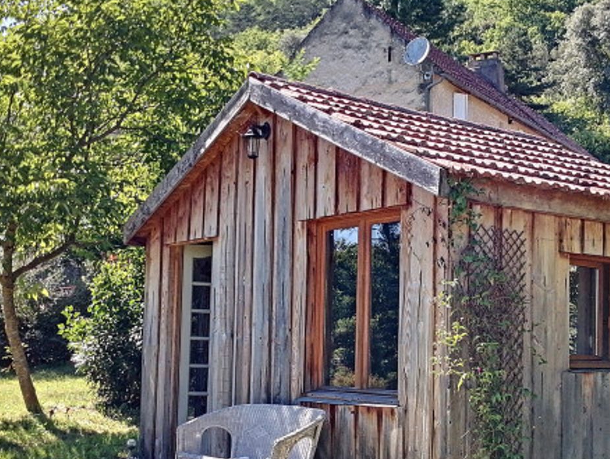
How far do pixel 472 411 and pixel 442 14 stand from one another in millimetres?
33066

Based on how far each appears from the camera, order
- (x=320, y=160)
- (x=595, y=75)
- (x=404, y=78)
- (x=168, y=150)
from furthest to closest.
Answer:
(x=595, y=75)
(x=404, y=78)
(x=168, y=150)
(x=320, y=160)

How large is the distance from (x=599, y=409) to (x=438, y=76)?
15.2 meters

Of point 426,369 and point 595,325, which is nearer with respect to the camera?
point 426,369

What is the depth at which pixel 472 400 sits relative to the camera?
6175 millimetres

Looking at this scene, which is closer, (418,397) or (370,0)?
(418,397)

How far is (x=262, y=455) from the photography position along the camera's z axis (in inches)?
282

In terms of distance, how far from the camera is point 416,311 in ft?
21.2

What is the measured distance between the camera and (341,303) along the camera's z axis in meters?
7.37

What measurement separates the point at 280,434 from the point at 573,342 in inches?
107

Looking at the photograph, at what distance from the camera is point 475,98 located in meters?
21.7

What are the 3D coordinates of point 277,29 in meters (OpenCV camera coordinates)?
(-1.77, -12.97, 56.35)

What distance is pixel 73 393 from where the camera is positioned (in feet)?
47.8

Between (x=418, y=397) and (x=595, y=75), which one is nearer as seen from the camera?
(x=418, y=397)

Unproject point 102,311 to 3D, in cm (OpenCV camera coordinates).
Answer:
(-304, 124, 1289)

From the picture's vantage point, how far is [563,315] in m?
6.96

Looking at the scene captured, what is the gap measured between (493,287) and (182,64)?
22.0 feet

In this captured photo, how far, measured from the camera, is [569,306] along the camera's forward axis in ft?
23.4

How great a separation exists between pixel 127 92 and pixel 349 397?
19.8 feet

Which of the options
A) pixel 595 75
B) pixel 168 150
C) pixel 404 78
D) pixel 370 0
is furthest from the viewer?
pixel 595 75

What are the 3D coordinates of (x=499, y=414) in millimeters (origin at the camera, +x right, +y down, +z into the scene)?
(1437, 1370, 6222)

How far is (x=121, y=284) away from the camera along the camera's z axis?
12956 mm

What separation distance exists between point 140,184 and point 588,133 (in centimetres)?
2663
